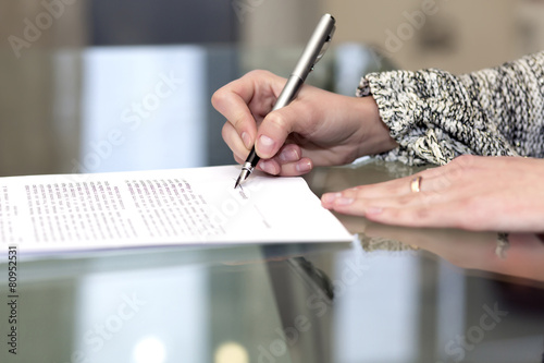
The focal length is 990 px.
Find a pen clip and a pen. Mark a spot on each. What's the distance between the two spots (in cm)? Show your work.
Pen clip: at (324, 47), depth ≈ 66.5 cm
Pen: at (297, 80), depth ≈ 64.1 cm
Gap across the image ≈ 3.1 cm
Depth gap = 66.5 − 64.1 = 2.4 cm
Total distance = √(gap across the image² + depth gap²) = √(3.1² + 2.4²) = 3.9 cm
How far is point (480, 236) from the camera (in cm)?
51.9
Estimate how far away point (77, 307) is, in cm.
45.7
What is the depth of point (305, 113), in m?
0.635
